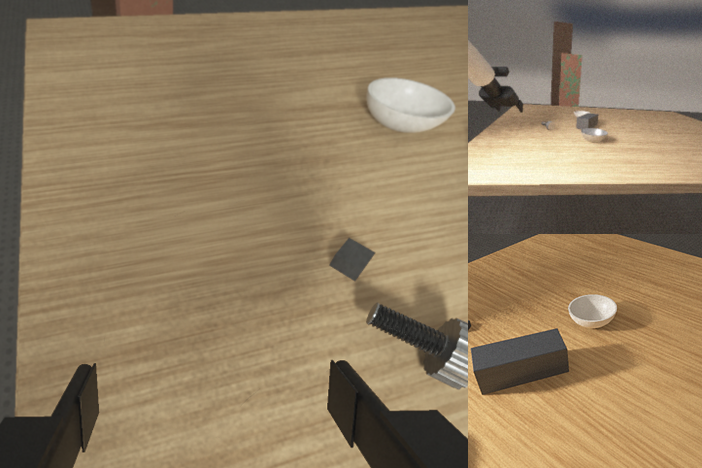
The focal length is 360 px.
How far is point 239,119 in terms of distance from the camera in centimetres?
42.1

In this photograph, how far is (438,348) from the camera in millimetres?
227

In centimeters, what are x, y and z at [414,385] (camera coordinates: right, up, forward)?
(10.8, -9.2, 23.2)

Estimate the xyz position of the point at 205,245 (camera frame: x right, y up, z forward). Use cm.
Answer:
(-2.3, -0.9, 28.3)

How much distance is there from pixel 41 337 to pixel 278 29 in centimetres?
62.4

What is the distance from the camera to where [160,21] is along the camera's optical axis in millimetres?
604

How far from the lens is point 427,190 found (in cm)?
37.3

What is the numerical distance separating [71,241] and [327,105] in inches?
13.96

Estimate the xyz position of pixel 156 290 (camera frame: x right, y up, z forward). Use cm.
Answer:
(-5.6, -4.0, 24.7)

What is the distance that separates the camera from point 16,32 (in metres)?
1.954

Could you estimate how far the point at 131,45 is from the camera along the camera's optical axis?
52.7cm

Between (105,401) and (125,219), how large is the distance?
14.5 cm

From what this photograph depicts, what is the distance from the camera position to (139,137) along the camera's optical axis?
1.215ft

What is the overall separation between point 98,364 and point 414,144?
15.75 inches

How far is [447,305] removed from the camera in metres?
0.279

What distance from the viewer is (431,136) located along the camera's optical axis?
1.466ft

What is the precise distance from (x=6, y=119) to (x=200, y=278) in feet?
4.986
